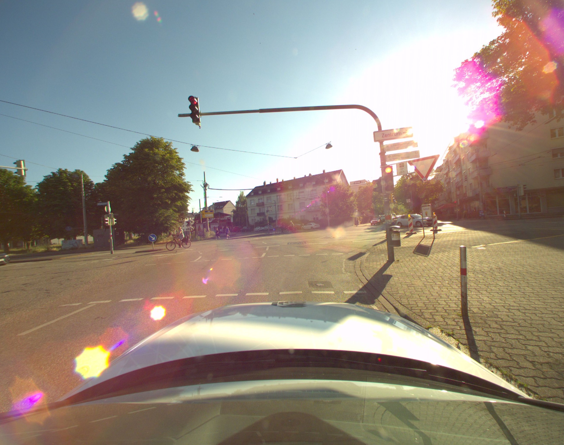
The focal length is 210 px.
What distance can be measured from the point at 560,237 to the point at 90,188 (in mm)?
54516

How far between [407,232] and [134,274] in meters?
16.7

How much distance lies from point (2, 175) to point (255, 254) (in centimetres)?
4980

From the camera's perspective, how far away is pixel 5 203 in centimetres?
3332

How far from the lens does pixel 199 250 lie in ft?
46.9

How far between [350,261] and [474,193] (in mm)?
40257

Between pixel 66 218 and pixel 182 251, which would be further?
pixel 66 218

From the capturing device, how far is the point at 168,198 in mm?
31665

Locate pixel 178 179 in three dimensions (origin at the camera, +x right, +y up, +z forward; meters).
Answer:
(-16.18, 6.18, 31.76)

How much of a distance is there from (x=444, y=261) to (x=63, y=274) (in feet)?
48.2

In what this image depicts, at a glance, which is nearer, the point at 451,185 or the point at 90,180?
the point at 90,180

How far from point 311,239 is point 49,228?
149ft

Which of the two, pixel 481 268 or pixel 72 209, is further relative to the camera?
pixel 72 209

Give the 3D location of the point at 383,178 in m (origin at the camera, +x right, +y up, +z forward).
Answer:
(3.21, 1.40, 6.92)

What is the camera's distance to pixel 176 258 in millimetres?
10820

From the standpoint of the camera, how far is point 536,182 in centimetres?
2939

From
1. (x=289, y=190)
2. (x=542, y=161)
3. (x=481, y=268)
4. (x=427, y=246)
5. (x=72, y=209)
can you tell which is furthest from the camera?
(x=289, y=190)

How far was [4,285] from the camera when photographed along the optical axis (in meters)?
7.87

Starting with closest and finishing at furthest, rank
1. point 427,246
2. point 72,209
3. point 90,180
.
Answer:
1. point 427,246
2. point 72,209
3. point 90,180

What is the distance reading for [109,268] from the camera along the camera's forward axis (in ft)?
31.5

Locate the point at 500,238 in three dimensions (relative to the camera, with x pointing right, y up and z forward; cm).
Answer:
(931, -73, 914)

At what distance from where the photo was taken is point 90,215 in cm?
3918

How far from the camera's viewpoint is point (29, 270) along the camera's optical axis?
11.3m
